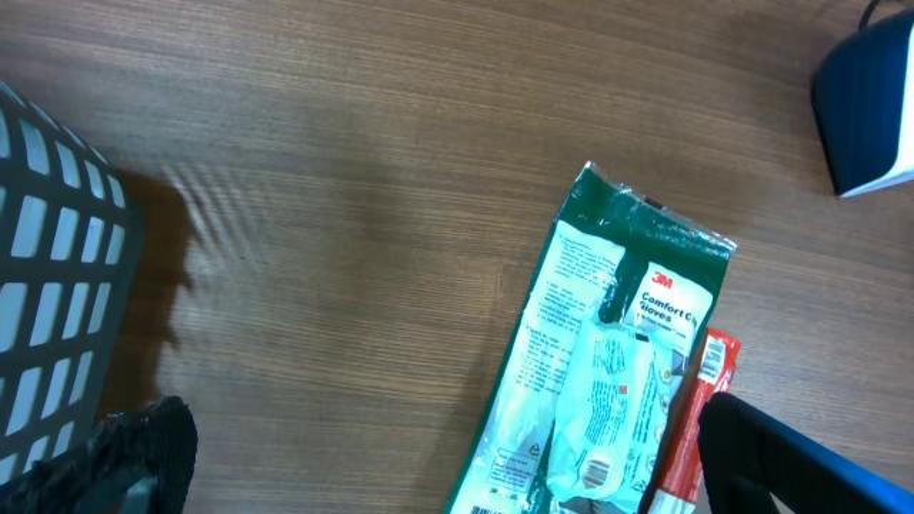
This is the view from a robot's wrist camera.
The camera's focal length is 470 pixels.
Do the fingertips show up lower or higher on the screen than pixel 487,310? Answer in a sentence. In the picture, the fingertips appear lower than pixel 487,310.
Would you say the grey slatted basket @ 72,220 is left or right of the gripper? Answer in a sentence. For alignment with the grey slatted basket @ 72,220, the direction of travel is left.
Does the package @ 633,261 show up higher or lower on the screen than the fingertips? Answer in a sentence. In the shot, the package @ 633,261 appears higher than the fingertips.
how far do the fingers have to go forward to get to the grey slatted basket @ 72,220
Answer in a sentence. The gripper's remaining advance to be level with the grey slatted basket @ 72,220 is 0.119 metres.
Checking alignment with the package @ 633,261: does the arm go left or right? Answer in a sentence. In this image, the package @ 633,261 sits on the gripper's right.
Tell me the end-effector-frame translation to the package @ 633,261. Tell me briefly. It's 0.124 metres right, 0.074 metres down and 0.221 metres forward.
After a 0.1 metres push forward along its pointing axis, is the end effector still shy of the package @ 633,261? Yes
